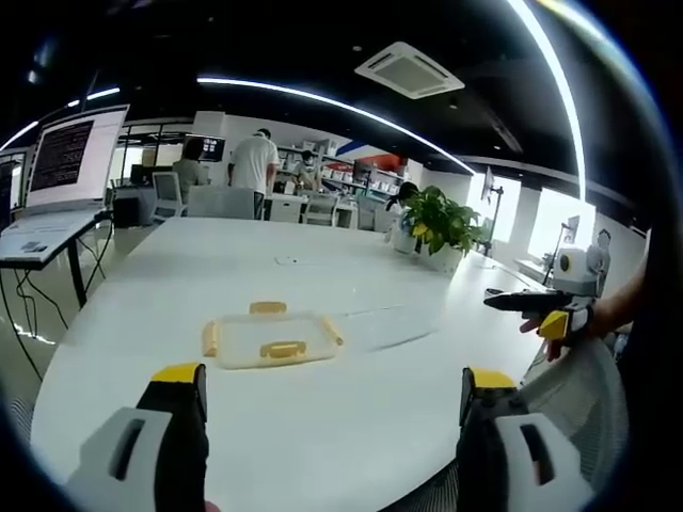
### Does point x=261, y=394 appear deeper in the image than point x=245, y=260? Reply YES or NO.
NO.

### Estimate the true distance between point x=513, y=218 and point x=397, y=334. Answer in a sentence.
Measured in 3D, the distance from point x=513, y=218 to point x=397, y=334 is 243.8 in.

### Given point x=399, y=262 and point x=397, y=334, return the one farther from the camera. Answer in a sentence.
Comparing how far point x=399, y=262 and point x=397, y=334 are from the camera, the farther is point x=399, y=262.

### How far is point x=279, y=136 from me, looking through this camera? Answer in a sentence.
Point x=279, y=136 is at a depth of 209.1 in.

### Depth to point x=253, y=118, please. Answer in a sentence.
As far as I can tell, point x=253, y=118 is 191.3 in from the camera.

